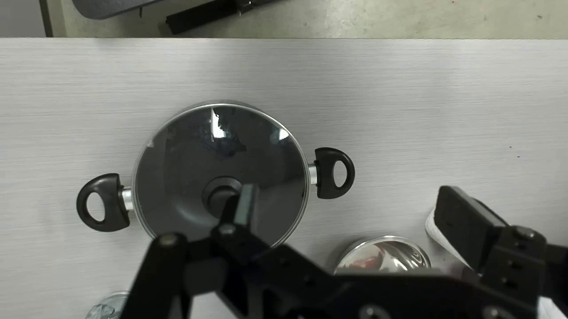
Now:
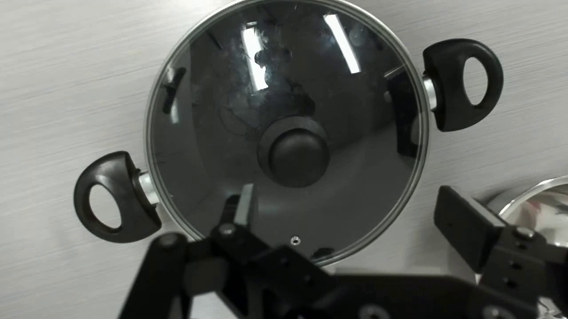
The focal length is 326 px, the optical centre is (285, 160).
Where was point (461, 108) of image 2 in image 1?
[330, 187]
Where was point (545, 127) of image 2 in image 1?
[400, 199]
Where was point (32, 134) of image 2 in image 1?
[42, 140]
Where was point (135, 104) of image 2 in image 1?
[125, 134]
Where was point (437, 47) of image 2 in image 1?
[322, 149]
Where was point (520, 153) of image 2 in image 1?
[382, 213]
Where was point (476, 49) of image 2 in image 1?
[342, 156]
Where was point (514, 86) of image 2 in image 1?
[384, 170]
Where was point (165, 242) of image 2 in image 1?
on the gripper
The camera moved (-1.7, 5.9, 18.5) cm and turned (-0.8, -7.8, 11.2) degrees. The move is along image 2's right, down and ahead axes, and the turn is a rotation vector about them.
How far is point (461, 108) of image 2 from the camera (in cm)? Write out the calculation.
Same point in image 1: (330, 187)
Lens distortion: small
Without the rotation = (330, 187) rotated by (0.8, 7.8, -11.2) degrees = (380, 169)
Shift in x = 380 - 461 = -81 px
Pixels from centre = 380 - 285 = 95 px
Depth = (focal length * move right - pixels from centre * move ahead) / shift = (326 * (-1.7) - 95 * 18.5) / (-81) = (-554.2 - 1757.5) / (-81) = -2311.7 / (-81) = 28.5 cm
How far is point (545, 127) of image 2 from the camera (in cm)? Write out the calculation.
Same point in image 1: (400, 199)
Lens distortion: small
Without the rotation = (400, 199) rotated by (0.8, 7.8, -11.2) degrees = (458, 168)
Shift in x = 458 - 545 = -87 px
Pixels from centre = 458 - 285 = 173 px
Depth = (focal length * move right - pixels from centre * move ahead) / shift = (326 * (-1.7) - 173 * 18.5) / (-87) = (-554.2 - 3200.5) / (-87) = -3754.7 / (-87) = 43.2 cm
